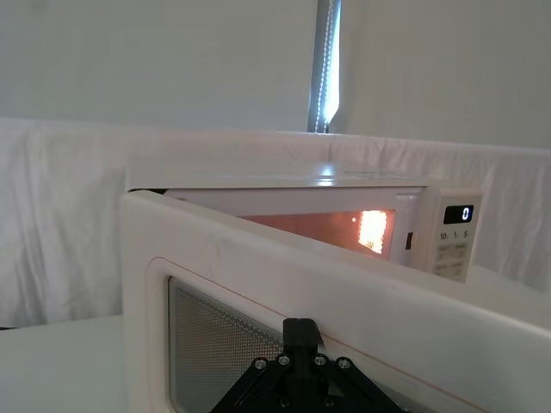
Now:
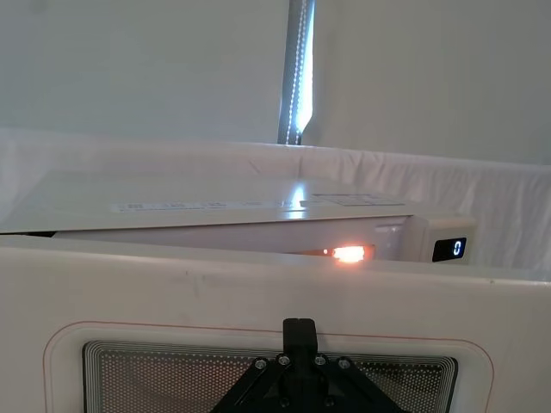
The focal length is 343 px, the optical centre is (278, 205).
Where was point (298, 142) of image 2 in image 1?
[326, 131]
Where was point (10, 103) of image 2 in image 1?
[82, 103]
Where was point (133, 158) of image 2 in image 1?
[189, 146]
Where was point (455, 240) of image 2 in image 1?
[464, 207]
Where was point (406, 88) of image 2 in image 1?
[428, 79]
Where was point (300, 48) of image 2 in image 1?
[327, 45]
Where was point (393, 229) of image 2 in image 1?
[411, 197]
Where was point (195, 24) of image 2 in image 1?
[233, 28]
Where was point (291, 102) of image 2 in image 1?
[319, 95]
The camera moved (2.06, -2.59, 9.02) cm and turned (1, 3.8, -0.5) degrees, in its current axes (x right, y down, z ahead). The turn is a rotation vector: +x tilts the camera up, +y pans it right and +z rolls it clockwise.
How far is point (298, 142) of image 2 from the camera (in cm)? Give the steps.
In image 1: (326, 131)
Lens distortion: small
With the camera's turn undone = (326, 131) rotated by (-1, -3.8, 0.5) degrees = (303, 138)
Parallax in x = 303 - 298 = 5 px, too small to triangulate
Depth by eye ~ 89.4 cm
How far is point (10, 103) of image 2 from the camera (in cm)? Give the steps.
In image 1: (82, 103)
Lens distortion: small
With the camera's turn undone = (82, 103) rotated by (-1, -3.8, 0.5) degrees = (53, 104)
Parallax in x = 53 - 10 = 43 px
Pixels from centre = 53 - 278 = -225 px
Depth = (focal length * move right - pixels from centre * move ahead) / parallax = (343 * 2.06 - (-225) * 9.02) / 43 = (706.58 - (-2029.5)) / 43 = 2736.08 / 43 = 63.6 cm
